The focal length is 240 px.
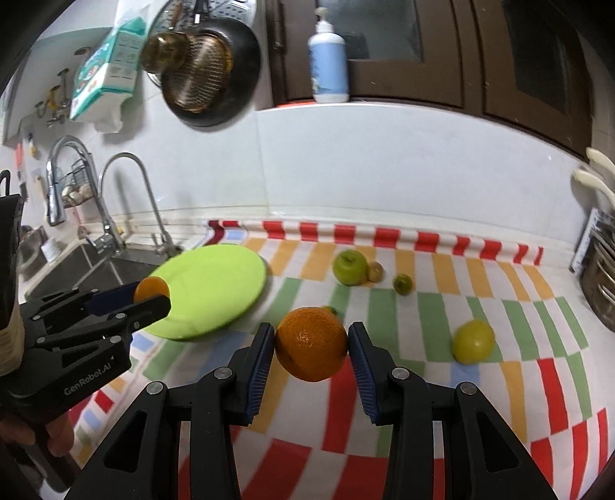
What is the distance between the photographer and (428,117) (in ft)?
0.919

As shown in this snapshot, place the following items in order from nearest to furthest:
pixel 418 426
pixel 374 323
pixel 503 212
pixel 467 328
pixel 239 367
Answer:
pixel 418 426 < pixel 239 367 < pixel 467 328 < pixel 374 323 < pixel 503 212

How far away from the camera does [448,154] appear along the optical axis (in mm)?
304

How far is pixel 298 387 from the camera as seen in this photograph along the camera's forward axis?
214 millimetres

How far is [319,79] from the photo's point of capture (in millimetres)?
294

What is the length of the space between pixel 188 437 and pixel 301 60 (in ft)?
1.898

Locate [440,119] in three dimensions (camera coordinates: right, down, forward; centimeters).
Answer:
(20.1, -22.6, 27.5)

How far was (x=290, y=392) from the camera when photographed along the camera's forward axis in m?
0.210

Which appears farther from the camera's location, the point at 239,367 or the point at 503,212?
the point at 503,212

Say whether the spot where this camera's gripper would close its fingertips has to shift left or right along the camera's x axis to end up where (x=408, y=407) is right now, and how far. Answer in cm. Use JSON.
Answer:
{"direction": "right", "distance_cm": 2.7}

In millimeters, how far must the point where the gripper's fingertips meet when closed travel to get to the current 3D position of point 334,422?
120

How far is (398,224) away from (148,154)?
59.0 centimetres

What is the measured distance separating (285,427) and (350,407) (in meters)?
0.063

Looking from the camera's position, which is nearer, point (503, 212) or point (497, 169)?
point (497, 169)

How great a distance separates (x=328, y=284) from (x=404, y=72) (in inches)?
15.67

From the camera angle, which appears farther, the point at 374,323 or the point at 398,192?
the point at 398,192

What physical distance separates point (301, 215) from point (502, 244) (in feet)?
1.282

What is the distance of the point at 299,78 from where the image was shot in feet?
1.128

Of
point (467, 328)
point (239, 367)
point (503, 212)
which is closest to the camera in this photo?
point (239, 367)

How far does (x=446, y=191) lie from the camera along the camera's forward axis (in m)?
0.342

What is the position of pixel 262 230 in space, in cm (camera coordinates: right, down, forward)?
(-9.7, -6.8, 46.1)

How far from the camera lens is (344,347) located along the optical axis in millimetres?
112

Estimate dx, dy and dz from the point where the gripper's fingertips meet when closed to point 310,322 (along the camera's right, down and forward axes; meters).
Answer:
(-0.001, -0.008, -0.016)

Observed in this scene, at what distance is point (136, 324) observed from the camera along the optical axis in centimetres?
12.0

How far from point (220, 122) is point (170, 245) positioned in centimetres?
28.1

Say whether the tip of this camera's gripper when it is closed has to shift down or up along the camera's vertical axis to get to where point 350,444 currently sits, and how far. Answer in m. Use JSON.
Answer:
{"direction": "down", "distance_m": 0.120}

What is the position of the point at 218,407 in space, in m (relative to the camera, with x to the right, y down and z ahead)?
(-0.027, 0.041, 0.055)
